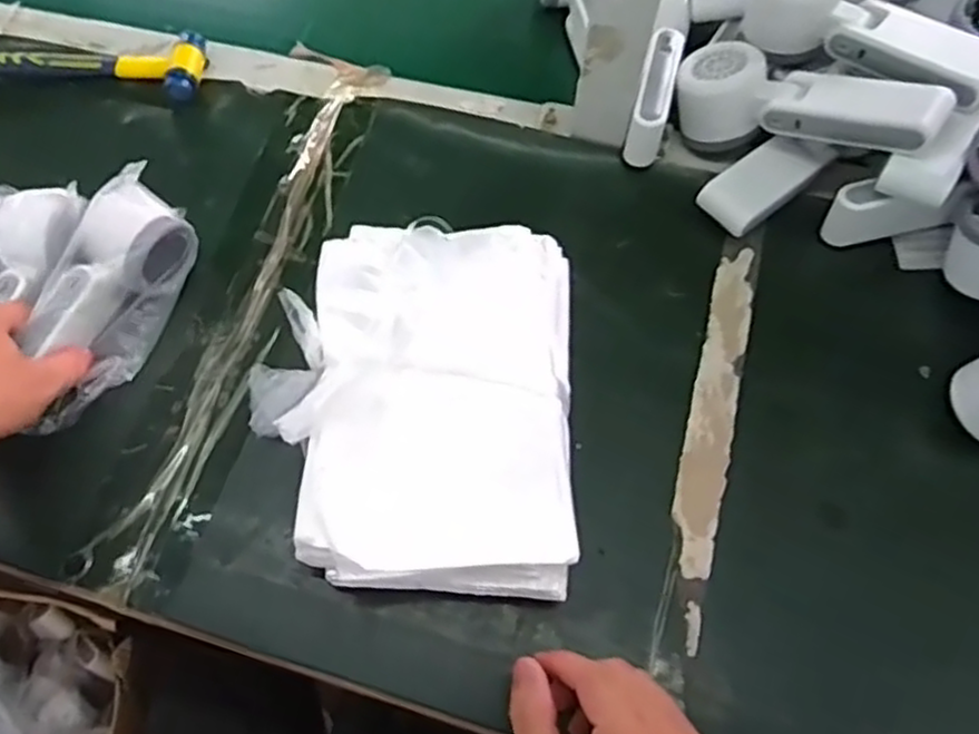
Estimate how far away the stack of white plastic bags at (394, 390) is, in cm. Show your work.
Edges: (413, 223), (413, 591)
Physical span ~ 22.2 cm
Span in pixels = 591 - 223 = 368 px
Focal length ~ 770 px
Distance = focal length * physical span / span in pixels = 770 * 22.2 / 368 = 46.5 cm
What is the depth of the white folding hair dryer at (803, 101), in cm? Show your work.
Edges: (676, 96), (956, 97)
Physical span ~ 18.5 cm
Span in pixels = sqrt((956 - 676)**2 + (97 - 96)**2) = 280 px
Distance = focal length * physical span / span in pixels = 770 * 18.5 / 280 = 50.9 cm
